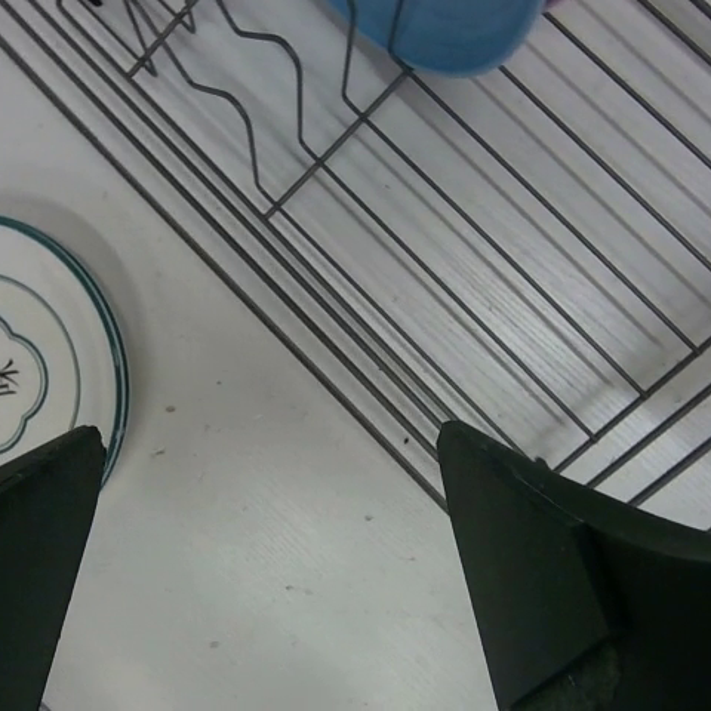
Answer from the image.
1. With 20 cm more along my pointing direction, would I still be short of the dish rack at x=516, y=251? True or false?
false
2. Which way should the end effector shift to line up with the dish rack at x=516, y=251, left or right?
I'd say right.
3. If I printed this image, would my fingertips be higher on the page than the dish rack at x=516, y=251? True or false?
False.
